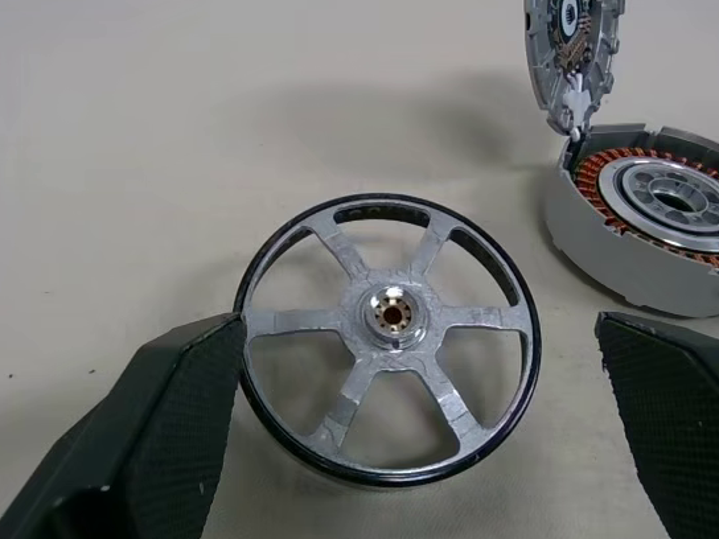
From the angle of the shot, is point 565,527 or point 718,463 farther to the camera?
point 565,527

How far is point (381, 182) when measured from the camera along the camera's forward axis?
0.717 ft

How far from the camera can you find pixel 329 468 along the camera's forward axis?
4.84 inches

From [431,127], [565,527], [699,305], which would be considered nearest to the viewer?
[565,527]

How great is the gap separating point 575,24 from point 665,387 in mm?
182

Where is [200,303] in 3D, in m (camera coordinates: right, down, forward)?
(-0.051, 0.011, 0.170)

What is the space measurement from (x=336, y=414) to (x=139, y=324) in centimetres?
7.4

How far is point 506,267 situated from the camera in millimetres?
146

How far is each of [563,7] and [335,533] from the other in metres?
0.20

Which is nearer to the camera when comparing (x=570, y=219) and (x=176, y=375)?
(x=176, y=375)

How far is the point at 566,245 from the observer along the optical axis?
0.627 feet

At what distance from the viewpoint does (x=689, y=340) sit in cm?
7.6

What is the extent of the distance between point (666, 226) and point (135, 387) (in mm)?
182

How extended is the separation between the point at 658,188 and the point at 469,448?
144mm

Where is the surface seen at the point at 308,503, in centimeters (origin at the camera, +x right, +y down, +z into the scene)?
(-1.3, 5.8, 12.7)

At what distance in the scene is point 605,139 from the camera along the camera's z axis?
21.9cm

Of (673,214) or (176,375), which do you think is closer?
(176,375)

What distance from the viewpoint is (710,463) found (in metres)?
0.07

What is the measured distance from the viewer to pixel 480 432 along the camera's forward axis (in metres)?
0.12

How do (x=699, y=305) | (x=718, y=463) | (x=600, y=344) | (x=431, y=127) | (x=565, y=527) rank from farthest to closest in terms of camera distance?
(x=431, y=127) → (x=699, y=305) → (x=565, y=527) → (x=600, y=344) → (x=718, y=463)

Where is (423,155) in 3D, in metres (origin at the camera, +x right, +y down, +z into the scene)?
(0.029, -0.051, 0.234)

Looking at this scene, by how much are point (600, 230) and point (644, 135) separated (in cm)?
7.6

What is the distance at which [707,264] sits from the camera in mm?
160
